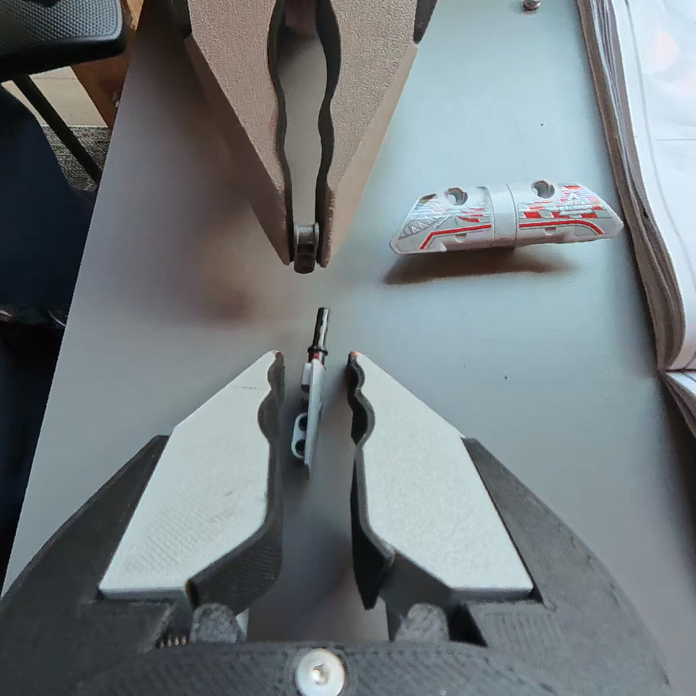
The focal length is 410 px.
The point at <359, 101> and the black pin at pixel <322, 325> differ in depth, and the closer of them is the point at <359, 101>.
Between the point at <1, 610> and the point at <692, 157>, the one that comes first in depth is the point at <1, 610>.
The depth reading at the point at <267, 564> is 6.7 cm.
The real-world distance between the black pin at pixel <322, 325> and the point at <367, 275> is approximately 3.5 cm.
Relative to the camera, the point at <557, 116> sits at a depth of 19.9 cm.
